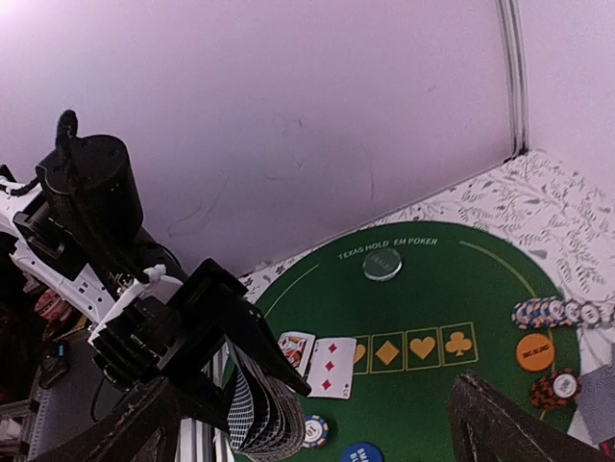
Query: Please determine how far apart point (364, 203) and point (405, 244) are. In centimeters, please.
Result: 15.4 centimeters.
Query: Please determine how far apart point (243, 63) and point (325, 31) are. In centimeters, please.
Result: 13.5 centimeters.
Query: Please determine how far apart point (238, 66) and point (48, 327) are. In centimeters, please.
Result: 79.1 centimeters.
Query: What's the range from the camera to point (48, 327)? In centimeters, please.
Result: 64.5 centimeters.
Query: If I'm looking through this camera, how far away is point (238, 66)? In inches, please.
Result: 17.9 inches.
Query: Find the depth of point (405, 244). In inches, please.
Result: 20.1 inches.
